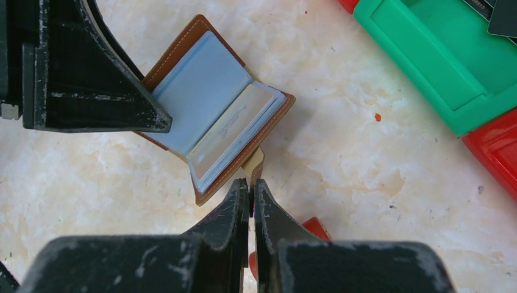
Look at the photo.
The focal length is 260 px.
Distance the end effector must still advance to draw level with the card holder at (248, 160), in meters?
0.03 m

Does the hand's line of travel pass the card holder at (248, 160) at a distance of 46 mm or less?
yep

